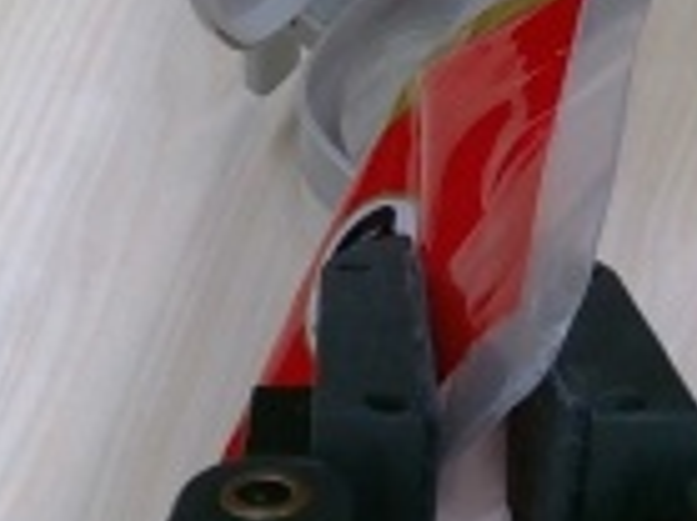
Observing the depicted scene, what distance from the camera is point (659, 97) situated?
0.406 meters

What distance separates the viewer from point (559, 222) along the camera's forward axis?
97 mm

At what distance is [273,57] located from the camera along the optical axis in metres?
0.352

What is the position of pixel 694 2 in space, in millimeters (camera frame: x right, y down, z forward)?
(132, -98, 418)

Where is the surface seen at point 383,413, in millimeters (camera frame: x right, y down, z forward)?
(3, 12, 84)

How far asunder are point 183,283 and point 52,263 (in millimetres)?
46

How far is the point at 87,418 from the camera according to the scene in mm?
368

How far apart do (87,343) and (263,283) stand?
6.3cm

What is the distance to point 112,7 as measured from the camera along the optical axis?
417 millimetres

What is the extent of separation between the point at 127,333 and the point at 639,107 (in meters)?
0.203

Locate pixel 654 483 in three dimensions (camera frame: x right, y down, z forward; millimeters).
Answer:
(24, 17, 82)

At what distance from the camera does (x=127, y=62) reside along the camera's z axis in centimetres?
41.0

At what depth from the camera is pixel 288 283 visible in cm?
38.3

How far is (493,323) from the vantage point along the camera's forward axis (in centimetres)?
9.8

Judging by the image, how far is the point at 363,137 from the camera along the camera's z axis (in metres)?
0.304

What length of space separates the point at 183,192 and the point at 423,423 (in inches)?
12.56
